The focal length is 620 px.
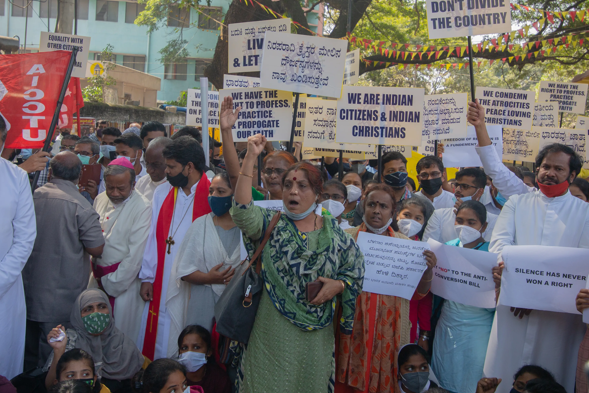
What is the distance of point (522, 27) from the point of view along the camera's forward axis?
15086 millimetres

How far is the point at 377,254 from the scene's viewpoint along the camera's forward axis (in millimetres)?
3830

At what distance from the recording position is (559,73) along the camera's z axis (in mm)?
28467

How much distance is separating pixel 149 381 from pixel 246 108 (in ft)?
8.61

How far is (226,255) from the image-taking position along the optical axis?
415 centimetres

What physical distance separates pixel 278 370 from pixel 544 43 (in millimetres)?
15782

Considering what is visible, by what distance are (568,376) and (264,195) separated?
245 centimetres

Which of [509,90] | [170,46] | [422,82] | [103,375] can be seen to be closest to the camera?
[103,375]

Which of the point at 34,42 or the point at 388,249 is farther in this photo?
the point at 34,42

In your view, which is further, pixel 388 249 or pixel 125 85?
pixel 125 85

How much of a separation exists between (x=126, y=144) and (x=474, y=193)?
3886mm

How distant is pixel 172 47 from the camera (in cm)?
3101

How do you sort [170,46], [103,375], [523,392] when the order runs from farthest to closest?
[170,46] > [103,375] > [523,392]

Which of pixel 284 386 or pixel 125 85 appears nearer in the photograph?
pixel 284 386

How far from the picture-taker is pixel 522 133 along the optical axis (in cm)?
920

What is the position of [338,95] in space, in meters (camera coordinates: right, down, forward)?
(0.38, -0.89, 5.41)

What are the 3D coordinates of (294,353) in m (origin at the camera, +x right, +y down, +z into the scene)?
(0.00, 0.83, 3.36)

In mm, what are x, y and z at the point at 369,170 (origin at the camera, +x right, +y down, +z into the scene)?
(1023, -360, 8521)

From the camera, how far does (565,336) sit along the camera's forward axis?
3.84m

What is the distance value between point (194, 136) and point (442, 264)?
13.0 ft

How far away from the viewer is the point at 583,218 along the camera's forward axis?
3.95 m

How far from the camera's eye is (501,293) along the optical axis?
12.1 feet

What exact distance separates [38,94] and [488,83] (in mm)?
66307
